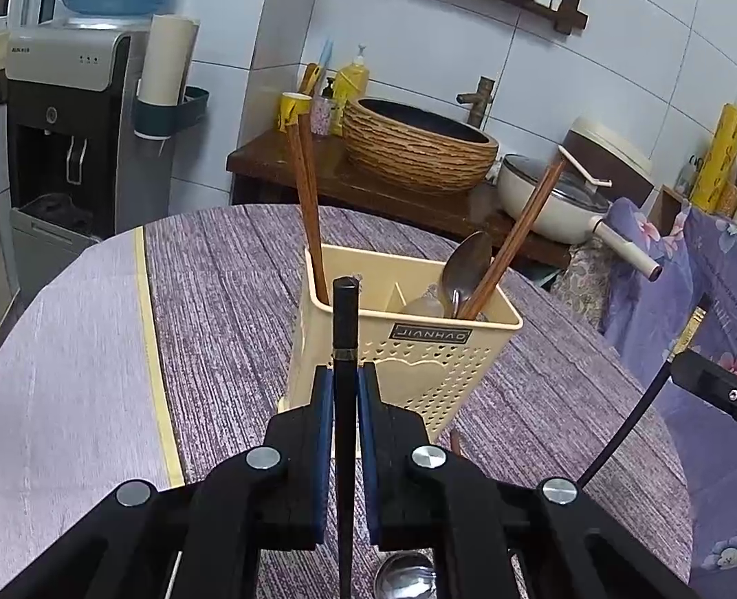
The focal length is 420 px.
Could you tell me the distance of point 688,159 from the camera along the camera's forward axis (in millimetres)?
1103

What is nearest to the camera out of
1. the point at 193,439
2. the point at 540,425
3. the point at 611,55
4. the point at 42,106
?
the point at 193,439

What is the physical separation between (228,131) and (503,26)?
2.734ft

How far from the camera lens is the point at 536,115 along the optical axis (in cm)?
112.1

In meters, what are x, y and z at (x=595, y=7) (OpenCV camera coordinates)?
(0.702, -0.851, 0.904)

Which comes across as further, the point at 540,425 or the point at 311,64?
the point at 311,64

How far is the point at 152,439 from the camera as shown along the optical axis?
28.0cm

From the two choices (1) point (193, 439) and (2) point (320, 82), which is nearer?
(1) point (193, 439)

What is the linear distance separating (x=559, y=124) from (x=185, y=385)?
124.7 centimetres

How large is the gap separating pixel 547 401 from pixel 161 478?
40.2 cm

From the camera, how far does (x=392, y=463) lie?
8.3cm

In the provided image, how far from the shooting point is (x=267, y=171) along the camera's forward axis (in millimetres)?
839

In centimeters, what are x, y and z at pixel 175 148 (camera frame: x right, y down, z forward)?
(-46.1, -35.8, 88.8)

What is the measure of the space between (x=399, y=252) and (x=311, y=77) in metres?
0.732

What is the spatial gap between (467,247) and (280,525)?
0.256m

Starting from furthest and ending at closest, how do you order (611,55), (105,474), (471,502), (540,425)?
(611,55) → (540,425) → (105,474) → (471,502)

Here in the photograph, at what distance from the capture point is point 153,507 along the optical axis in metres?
0.065

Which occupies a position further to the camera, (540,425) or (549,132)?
(549,132)

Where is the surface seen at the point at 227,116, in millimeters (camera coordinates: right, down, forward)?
(-314, -406, 840)

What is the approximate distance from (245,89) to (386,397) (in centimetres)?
78.4

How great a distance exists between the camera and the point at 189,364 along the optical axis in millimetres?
354

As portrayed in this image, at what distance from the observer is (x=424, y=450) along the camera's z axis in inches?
3.28

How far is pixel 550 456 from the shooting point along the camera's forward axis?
0.379 metres
